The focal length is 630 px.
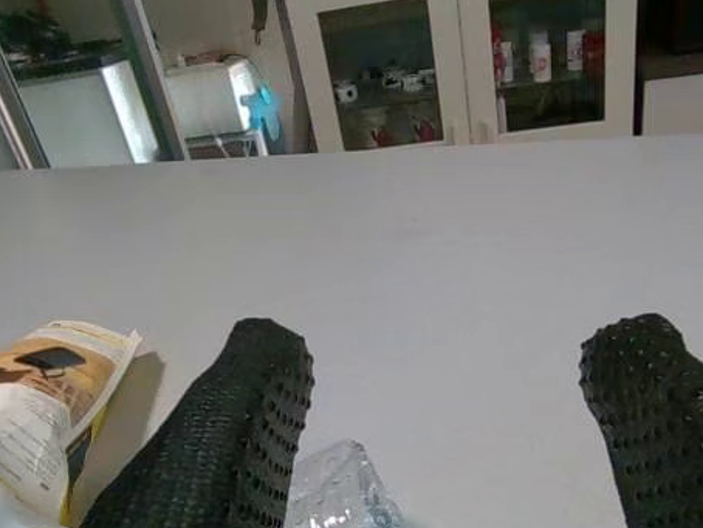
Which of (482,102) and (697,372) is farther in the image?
(482,102)

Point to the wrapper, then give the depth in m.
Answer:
(5, 412), 0.233 m

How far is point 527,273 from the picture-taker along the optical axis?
1.131 ft

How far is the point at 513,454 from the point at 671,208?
23.8 centimetres

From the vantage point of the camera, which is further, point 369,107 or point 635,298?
point 369,107

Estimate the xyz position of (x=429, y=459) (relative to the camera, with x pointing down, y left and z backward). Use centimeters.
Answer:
(7.3, -2.9, -23.0)

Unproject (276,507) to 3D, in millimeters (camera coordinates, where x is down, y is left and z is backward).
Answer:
(32, 10, -82)

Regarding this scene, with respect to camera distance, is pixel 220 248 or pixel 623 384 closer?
pixel 623 384

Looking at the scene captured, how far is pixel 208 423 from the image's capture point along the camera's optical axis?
6.9 centimetres

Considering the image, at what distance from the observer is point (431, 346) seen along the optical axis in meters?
0.300

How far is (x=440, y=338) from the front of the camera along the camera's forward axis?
30.4 cm

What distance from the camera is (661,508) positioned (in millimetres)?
74

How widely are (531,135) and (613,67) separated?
0.187 metres

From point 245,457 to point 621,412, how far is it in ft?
0.183

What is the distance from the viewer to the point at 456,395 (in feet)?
0.859

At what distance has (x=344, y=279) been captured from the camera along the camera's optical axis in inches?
15.11

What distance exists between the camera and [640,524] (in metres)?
0.081

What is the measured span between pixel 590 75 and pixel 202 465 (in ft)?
4.074
